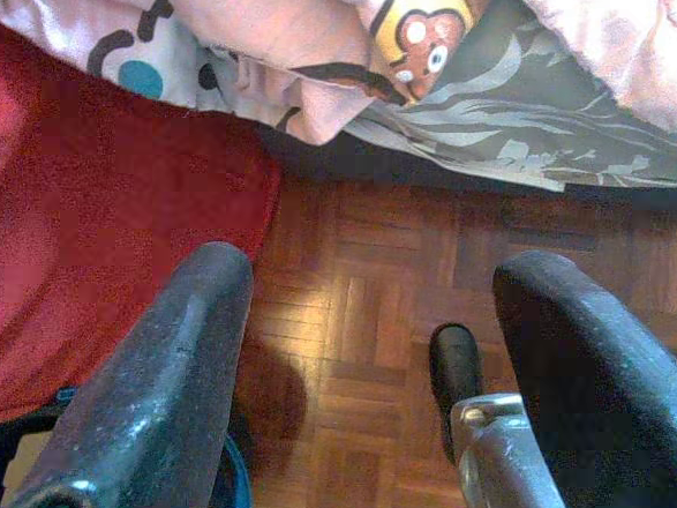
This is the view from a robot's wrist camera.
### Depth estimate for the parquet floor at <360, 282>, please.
About 694 mm

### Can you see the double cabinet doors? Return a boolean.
False

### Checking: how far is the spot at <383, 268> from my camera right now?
About 692 mm

